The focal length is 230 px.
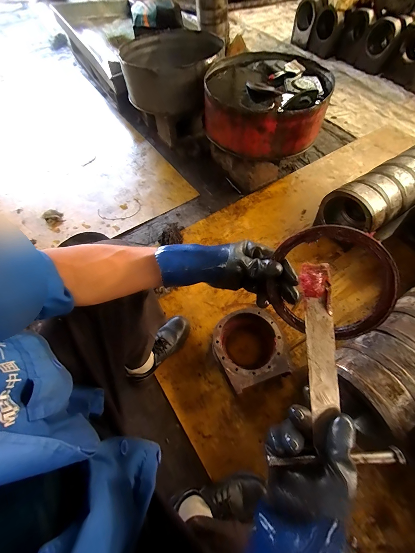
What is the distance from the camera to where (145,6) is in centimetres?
115.8

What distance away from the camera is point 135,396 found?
720mm

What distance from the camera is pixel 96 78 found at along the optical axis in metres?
1.443

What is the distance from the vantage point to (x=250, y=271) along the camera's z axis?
33.8cm

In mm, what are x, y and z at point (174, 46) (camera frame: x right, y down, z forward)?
(-181, -1253, 1255)

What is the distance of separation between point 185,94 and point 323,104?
622mm

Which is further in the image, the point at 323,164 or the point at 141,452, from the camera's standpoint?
the point at 323,164

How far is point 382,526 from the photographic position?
59.2cm

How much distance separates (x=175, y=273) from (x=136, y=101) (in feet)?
4.209

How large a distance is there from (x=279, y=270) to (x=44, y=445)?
0.318 meters

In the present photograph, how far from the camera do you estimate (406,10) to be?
1.484m

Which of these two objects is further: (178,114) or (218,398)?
(178,114)

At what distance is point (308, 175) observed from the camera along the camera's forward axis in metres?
1.197

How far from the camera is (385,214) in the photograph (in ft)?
2.751

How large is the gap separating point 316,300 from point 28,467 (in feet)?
1.082

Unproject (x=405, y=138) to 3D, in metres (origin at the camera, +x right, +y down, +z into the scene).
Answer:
(1.131, -0.787, 1.313)

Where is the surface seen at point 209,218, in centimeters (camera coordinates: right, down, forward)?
(0.8, -26.8, 106.1)

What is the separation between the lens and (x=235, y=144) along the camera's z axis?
3.333ft

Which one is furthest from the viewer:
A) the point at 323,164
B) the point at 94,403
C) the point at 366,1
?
the point at 366,1

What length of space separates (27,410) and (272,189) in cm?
120.1

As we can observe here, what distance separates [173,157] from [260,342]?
109.8 cm

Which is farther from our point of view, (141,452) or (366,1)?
(366,1)

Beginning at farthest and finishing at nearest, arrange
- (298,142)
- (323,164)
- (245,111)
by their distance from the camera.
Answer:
(323,164) > (298,142) > (245,111)
